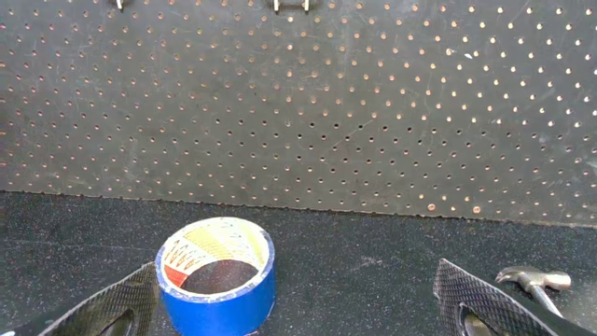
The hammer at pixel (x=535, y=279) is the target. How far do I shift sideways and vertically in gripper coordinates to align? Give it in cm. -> 20.8 centimetres to the right; 13.7 centimetres down
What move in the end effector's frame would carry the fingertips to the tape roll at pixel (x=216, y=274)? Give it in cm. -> 7.7 centimetres to the left; 14.5 centimetres down; 12.9 centimetres forward
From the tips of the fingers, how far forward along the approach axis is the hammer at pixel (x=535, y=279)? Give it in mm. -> 120 millimetres
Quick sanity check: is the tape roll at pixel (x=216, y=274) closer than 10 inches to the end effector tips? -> yes
